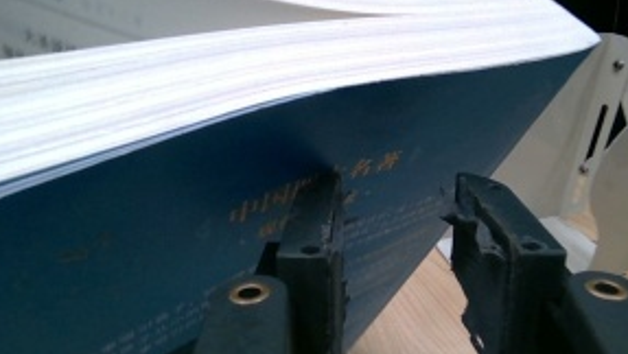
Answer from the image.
Q: Point to the back cover.
A: (114, 245)
Q: Answer this for the image: the surface at (478, 215) closer to the camera than the surface at (576, 199)? Yes or no?
A: yes
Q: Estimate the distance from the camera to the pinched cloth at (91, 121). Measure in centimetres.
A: no pinched cloth in this image
